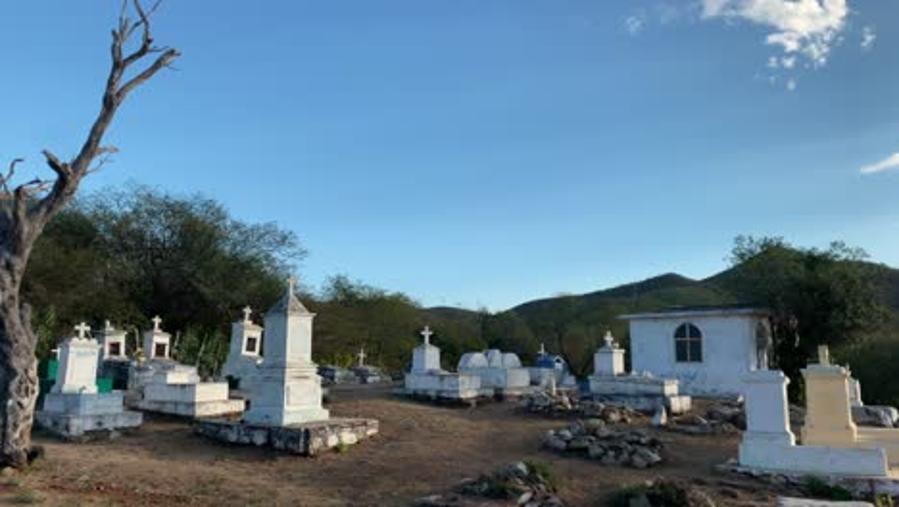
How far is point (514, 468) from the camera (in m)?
8.22
